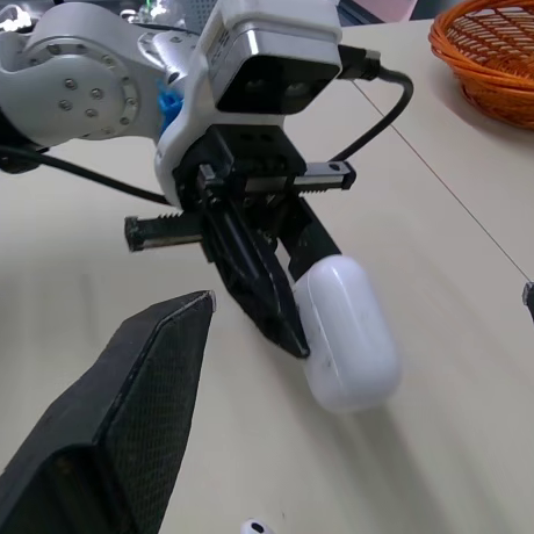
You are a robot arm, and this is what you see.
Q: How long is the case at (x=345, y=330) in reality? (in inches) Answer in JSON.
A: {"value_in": 2.1}
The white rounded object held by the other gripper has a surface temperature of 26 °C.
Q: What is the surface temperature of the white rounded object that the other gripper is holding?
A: 26 °C
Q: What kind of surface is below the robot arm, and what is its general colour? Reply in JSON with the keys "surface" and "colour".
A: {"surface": "tabletop", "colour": "off-white"}
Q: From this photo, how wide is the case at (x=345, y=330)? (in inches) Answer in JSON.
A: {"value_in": 1.1}
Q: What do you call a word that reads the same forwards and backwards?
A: A palindrome
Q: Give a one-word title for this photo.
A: Grasping
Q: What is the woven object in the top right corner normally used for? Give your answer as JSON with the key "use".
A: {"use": "holding or storing small items"}
